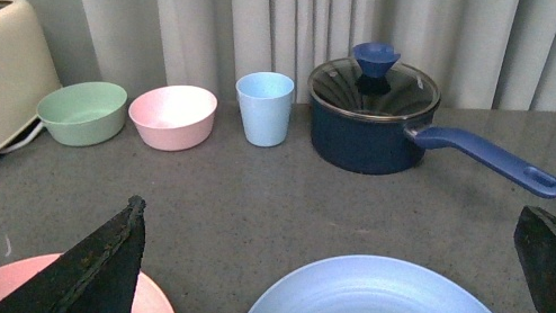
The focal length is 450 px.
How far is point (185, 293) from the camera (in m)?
0.401
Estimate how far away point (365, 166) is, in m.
0.544
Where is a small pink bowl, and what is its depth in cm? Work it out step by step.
Pixel: (172, 117)
Edges: (131, 118), (213, 118)
Size in the image = 213 - 131 = 82 px
True size ≈ 11.3 cm
Depth = focal length × true size / size in the image = 450 × 11.3 / 82 = 62.0 cm
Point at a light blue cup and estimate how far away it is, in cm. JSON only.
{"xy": [265, 115], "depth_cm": 56.7}
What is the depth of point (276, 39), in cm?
63.4
